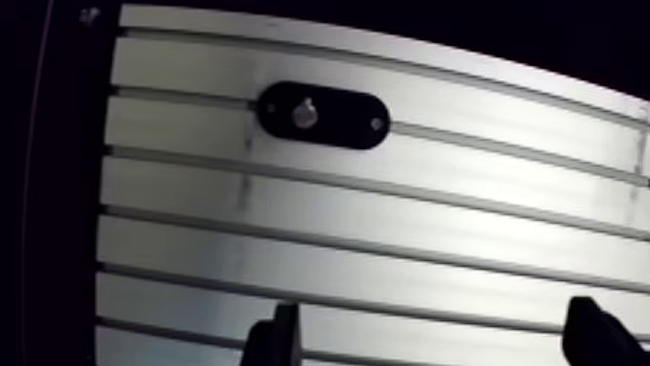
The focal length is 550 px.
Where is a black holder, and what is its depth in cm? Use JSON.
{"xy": [359, 122], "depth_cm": 41.9}
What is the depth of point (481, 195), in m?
0.447
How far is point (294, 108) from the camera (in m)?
0.415
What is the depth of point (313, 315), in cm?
46.3
